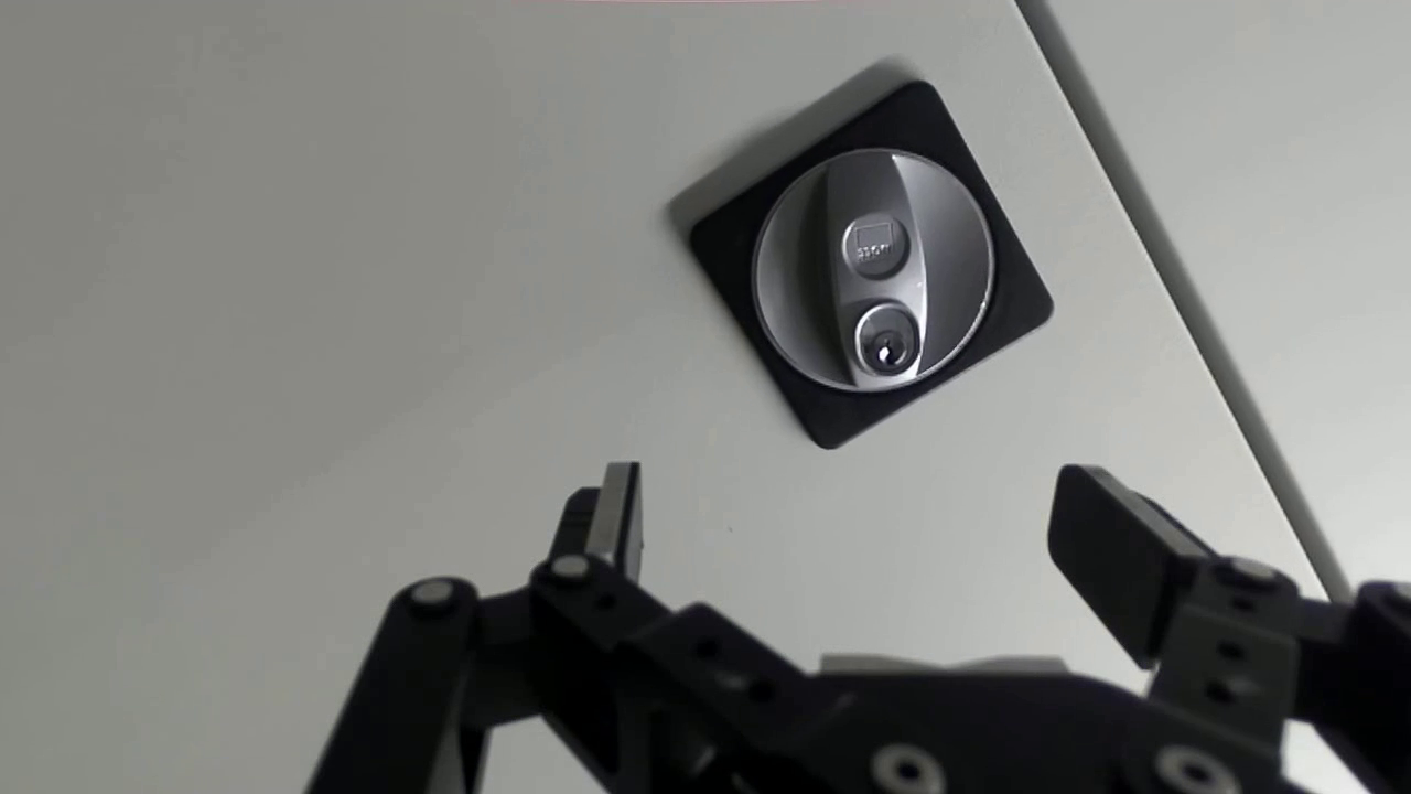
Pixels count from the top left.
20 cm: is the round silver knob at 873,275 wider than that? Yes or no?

No.

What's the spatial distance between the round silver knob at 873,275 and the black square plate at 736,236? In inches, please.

1.7 in.

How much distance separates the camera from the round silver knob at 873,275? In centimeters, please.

22.5 cm.

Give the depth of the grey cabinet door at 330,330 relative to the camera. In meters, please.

0.245 m.

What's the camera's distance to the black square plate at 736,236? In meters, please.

0.236 m.

